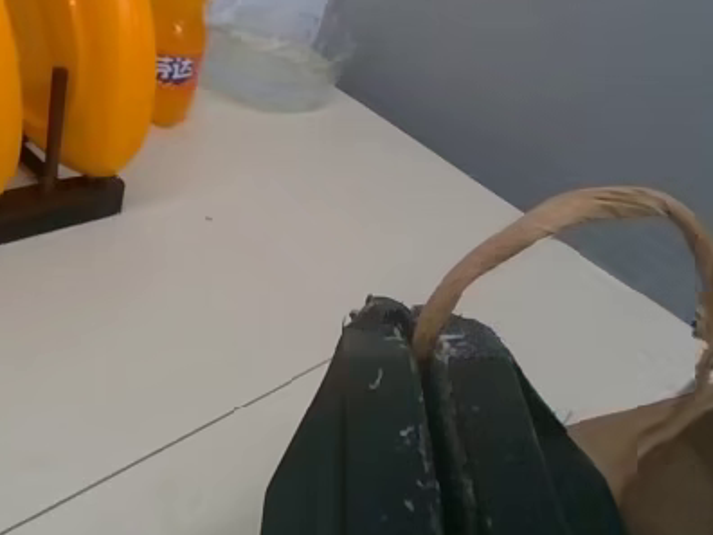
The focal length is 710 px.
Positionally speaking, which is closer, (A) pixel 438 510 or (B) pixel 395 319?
(A) pixel 438 510

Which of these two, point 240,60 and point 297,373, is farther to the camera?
point 240,60

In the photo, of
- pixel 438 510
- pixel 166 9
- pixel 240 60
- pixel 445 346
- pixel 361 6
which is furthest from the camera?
pixel 361 6

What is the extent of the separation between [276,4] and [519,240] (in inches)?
27.45

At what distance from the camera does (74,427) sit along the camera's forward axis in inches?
12.00

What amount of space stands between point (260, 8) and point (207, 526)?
21.93 inches

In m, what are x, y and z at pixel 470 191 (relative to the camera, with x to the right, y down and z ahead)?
(0.101, -0.067, 0.629)

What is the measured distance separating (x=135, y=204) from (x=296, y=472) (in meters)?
0.403

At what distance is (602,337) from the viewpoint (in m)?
0.501

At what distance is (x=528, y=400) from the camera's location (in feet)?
0.244

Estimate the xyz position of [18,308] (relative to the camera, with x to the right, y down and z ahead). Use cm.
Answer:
(-16.7, 2.0, 34.8)

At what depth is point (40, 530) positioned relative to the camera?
0.265 meters

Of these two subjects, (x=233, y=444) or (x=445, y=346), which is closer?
(x=445, y=346)

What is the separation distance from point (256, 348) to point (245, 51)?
0.322 m

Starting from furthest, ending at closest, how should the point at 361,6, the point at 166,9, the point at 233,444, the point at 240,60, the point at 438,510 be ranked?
1. the point at 361,6
2. the point at 240,60
3. the point at 166,9
4. the point at 233,444
5. the point at 438,510

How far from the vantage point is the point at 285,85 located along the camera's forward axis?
0.630 meters

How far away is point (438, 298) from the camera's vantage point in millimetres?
89

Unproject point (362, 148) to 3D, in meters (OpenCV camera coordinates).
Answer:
(0.005, -0.106, 0.631)

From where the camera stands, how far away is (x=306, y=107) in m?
0.657

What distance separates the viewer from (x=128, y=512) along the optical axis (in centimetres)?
28.2

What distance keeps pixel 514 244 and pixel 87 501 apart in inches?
9.76

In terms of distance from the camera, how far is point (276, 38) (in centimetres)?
67.3

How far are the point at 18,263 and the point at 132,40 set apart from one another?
0.133 meters
